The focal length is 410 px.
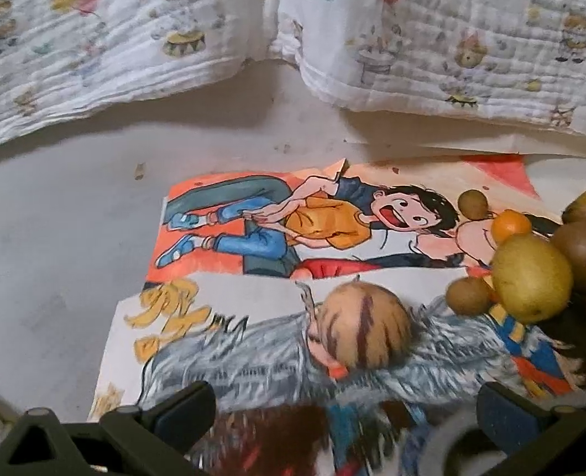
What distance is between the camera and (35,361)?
546 mm

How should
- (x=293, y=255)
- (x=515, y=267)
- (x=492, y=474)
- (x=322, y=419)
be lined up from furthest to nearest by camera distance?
(x=293, y=255), (x=515, y=267), (x=322, y=419), (x=492, y=474)

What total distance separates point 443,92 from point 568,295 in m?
0.200

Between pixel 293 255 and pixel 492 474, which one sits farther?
pixel 293 255

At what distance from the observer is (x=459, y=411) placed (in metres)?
0.190

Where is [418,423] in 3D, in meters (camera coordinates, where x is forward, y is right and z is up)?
(0.186, 0.063, -0.094)

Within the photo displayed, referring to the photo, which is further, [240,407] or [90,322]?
[90,322]

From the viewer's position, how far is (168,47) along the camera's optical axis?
297mm

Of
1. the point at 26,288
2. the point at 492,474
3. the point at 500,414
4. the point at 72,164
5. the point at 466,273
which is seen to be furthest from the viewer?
the point at 26,288

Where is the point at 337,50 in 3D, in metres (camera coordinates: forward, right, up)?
(0.272, 0.028, 0.136)

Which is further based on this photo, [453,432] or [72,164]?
[72,164]

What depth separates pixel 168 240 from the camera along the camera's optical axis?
1.093ft

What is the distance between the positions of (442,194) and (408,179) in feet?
0.125

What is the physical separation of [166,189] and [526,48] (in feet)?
1.250

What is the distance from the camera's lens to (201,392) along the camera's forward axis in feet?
0.422

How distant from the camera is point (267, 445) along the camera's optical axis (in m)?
0.179

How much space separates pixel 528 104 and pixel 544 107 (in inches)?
0.81

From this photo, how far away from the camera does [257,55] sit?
1.078ft

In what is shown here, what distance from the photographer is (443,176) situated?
1.291 ft

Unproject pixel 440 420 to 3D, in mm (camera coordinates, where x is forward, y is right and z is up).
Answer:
(185, 75, -94)

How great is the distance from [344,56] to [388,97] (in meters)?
0.051

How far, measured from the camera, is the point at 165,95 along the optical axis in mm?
323
